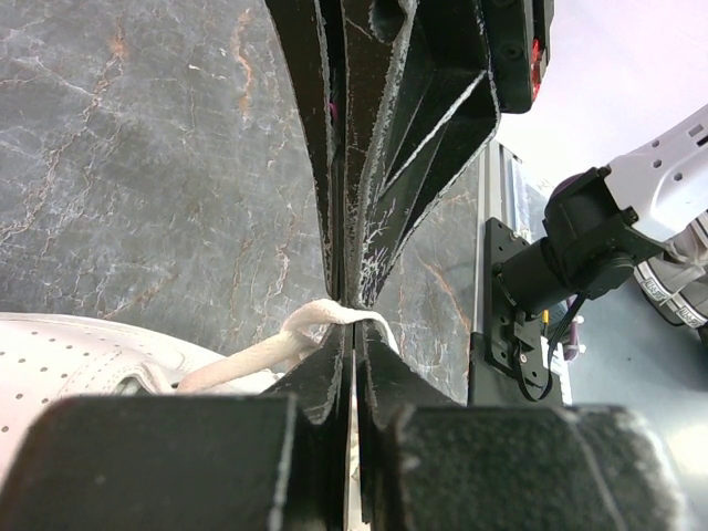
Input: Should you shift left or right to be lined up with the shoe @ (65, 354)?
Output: left
